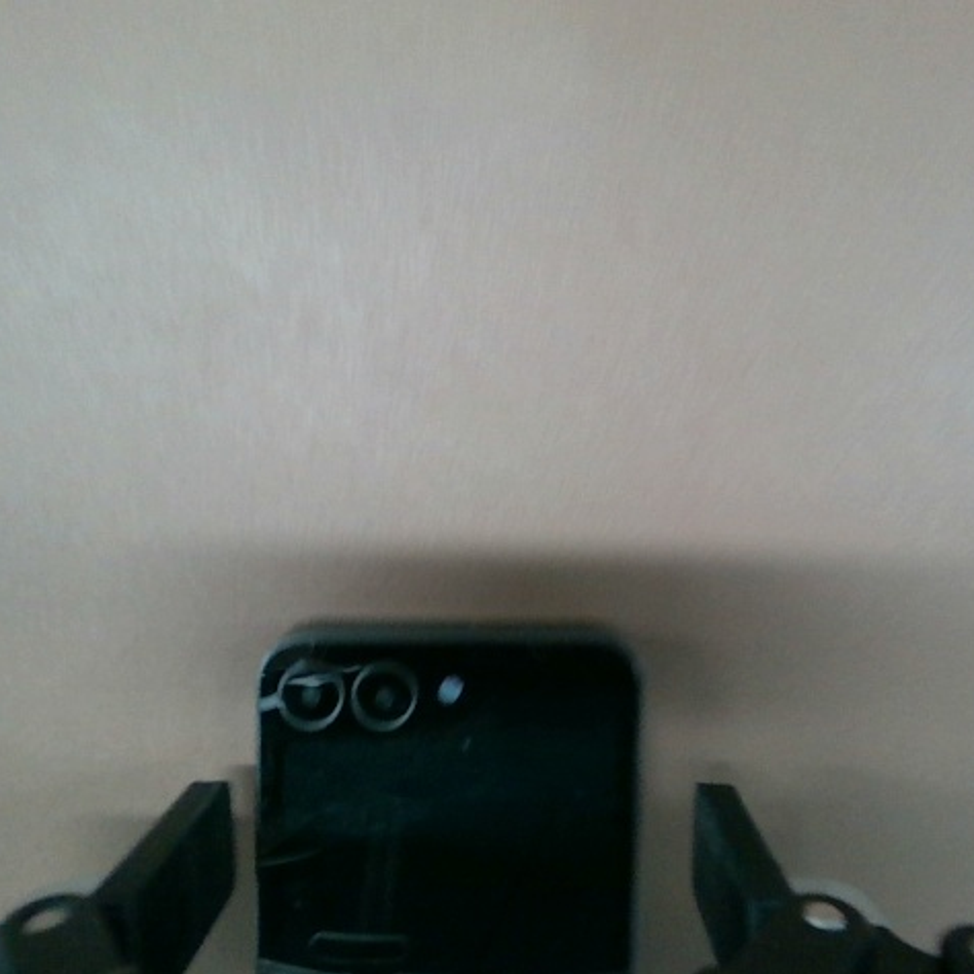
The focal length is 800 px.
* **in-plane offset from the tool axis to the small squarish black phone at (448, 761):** 0 inches to the left, then 1 inch up
